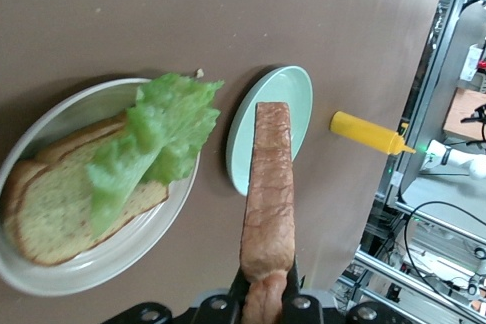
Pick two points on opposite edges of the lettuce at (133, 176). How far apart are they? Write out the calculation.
Actual size ≈ 15.6 cm
Edge pixels: (95, 235), (197, 81)
Size in pixels = √((197 - 95)² + (235 - 81)²) = 185 px
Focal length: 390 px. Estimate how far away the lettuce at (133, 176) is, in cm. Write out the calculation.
Depth = focal length · actual size / size in pixels = 390 · 15.6 / 185 = 32.9 cm
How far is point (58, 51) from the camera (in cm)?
28.0
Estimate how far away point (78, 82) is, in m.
0.302
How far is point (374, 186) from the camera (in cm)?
150.2
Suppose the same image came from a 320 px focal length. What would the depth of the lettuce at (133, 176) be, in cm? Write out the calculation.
Depth = focal length · actual size / size in pixels = 320 · 15.6 / 185 = 27.0 cm
